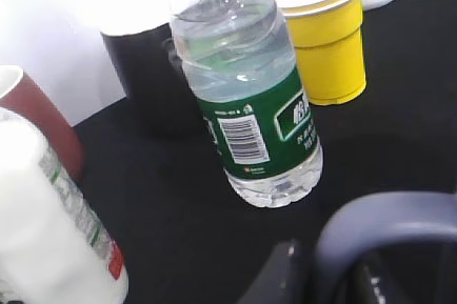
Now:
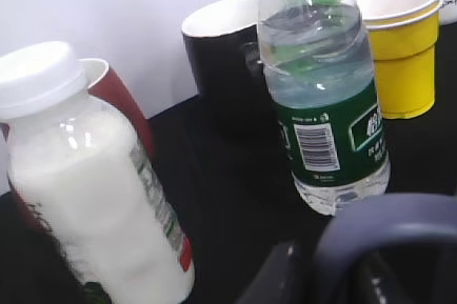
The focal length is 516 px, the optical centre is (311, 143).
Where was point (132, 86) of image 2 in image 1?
[53, 93]
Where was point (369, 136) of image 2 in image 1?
[296, 124]
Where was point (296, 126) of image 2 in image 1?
[220, 120]
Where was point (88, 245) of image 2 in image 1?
[4, 263]
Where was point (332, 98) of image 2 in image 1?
[254, 89]
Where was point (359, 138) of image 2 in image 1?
[286, 127]
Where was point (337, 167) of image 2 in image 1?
[267, 158]
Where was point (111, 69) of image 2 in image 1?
[26, 76]
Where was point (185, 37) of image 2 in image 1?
[105, 37]
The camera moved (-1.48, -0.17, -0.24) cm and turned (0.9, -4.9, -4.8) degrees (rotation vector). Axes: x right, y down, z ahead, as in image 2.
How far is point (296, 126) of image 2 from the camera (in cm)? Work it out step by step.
Match in image 1: (220, 120)
Lens distortion: small
Without the rotation = (220, 120) rotated by (-0.9, 4.9, 4.8) degrees = (267, 123)
Parallax in x = 267 - 296 = -29 px
Pixels from centre = 267 - 311 = -44 px
Depth = (focal length * move right - pixels from centre * move ahead) / parallax = (516 * (-1.48) - (-44) * (-0.24)) / (-29) = (-763.68 - 10.56) / (-29) = -774.24 / (-29) = 26.7 cm
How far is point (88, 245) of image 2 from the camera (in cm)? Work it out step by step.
Match in image 1: (4, 263)
Lens distortion: small
Without the rotation = (4, 263) rotated by (-0.9, 4.9, 4.8) degrees = (51, 243)
Parallax in x = 51 - 88 = -37 px
Pixels from centre = 51 - 311 = -260 px
Depth = (focal length * move right - pixels from centre * move ahead) / parallax = (516 * (-1.48) - (-260) * (-0.24)) / (-37) = (-763.68 - 62.4) / (-37) = -826.08 / (-37) = 22.3 cm
